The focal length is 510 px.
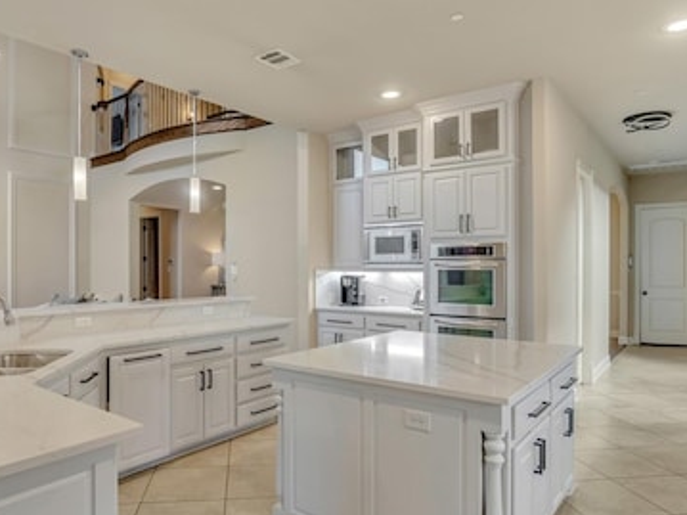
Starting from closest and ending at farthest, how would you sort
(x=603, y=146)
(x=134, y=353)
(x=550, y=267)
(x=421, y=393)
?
(x=421, y=393), (x=134, y=353), (x=550, y=267), (x=603, y=146)

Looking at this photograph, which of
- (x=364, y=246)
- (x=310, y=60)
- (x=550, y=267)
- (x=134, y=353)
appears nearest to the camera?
(x=134, y=353)

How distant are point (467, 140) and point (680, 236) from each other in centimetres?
619

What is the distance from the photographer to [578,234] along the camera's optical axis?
17.7 feet

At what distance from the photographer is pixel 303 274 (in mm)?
5611

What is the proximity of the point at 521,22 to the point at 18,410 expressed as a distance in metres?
3.41

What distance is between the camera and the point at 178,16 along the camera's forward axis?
302 cm

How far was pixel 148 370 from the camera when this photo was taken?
3.20m

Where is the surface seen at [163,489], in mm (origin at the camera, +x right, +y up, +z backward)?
(-1108, -1416, -2976)

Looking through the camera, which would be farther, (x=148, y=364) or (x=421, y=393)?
(x=148, y=364)

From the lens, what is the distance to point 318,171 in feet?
19.0

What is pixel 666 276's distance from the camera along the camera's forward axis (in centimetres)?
900

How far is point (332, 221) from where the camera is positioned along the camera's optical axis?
585 centimetres

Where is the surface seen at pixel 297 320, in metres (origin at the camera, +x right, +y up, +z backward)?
(-0.54, -0.71, -5.63)

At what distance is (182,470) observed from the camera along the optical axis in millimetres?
3260

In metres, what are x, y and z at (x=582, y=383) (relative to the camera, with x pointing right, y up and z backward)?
(2.55, -1.37, -5.73)

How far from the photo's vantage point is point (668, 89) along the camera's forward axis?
4.77 m

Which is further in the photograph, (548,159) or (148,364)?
(548,159)

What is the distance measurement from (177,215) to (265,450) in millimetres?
7225

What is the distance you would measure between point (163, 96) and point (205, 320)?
178 inches

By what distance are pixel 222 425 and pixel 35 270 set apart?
163 inches

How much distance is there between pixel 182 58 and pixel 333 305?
126 inches

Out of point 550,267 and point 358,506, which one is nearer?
point 358,506
